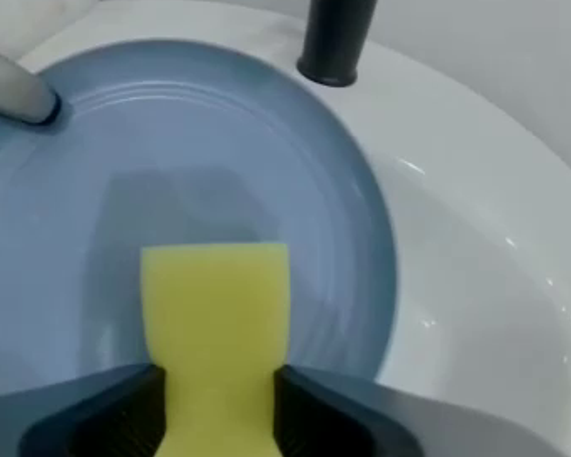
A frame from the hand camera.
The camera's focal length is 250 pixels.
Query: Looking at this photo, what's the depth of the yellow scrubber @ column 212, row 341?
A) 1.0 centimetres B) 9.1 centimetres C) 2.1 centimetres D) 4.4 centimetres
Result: B) 9.1 centimetres
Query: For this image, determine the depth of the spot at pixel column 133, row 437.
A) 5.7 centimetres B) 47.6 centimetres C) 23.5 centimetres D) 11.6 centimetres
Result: A) 5.7 centimetres
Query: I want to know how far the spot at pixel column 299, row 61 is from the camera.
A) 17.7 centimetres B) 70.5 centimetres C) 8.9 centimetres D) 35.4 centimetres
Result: A) 17.7 centimetres
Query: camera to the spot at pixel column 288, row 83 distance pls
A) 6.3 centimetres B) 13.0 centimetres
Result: B) 13.0 centimetres
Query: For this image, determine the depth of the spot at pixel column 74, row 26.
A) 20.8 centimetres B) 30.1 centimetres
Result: A) 20.8 centimetres
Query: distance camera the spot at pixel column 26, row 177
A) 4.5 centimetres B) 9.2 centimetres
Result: B) 9.2 centimetres
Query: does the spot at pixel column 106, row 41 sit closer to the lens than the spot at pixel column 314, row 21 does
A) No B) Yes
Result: A) No
